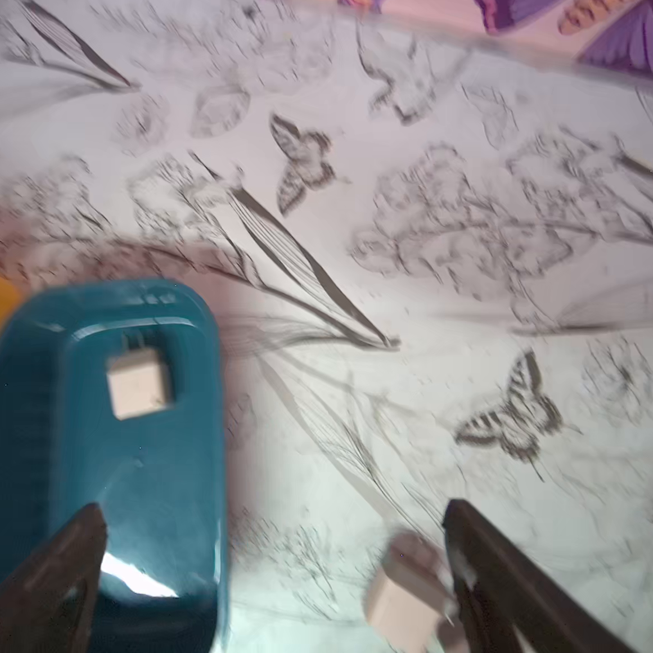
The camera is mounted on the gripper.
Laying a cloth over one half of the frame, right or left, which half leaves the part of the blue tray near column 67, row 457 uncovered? Right
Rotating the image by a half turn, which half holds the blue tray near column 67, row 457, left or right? Right
